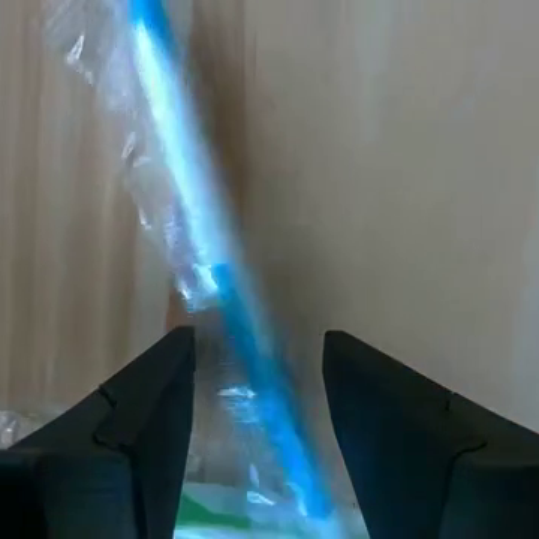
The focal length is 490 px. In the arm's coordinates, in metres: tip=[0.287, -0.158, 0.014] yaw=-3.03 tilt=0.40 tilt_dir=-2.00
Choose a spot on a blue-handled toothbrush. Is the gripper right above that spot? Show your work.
Blue-handled toothbrush: at (208, 270)
Going straight down, the gripper lands at: (256, 357)
Offset right in the picture ~ -0.011 m
Offset up in the picture ~ 0.020 m
Picture right, in the arm's axes = (cos(yaw), sin(yaw)) = (cos(-3.03), sin(-3.03)) = (-0.994, -0.111)
Picture up, in the arm's axes = (-sin(yaw), cos(yaw)) = (0.111, -0.994)
Move = offset right * picture right + offset up * picture up = -0.011 * (-0.994, -0.111) + 0.020 * (0.111, -0.994) = (0.013, -0.019) m
New position = tip + move = (0.287, -0.158) + (0.013, -0.019) = (0.300, -0.177) m
Distance to move = sqrt(0.013**2 + (-0.019)**2) = 0.023 m
Lined up (within 0.02 m)? 0.023 >= 0.02, so no
